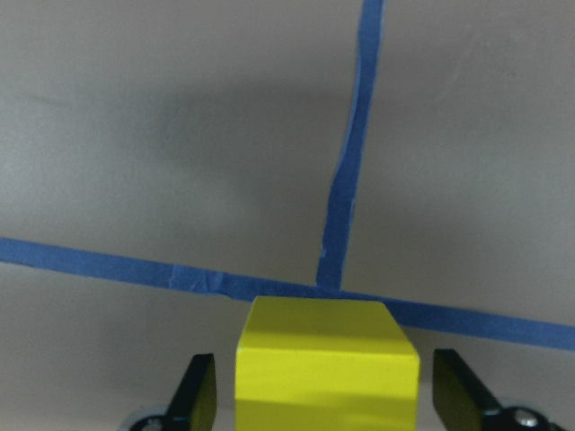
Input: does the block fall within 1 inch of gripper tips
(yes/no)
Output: No.
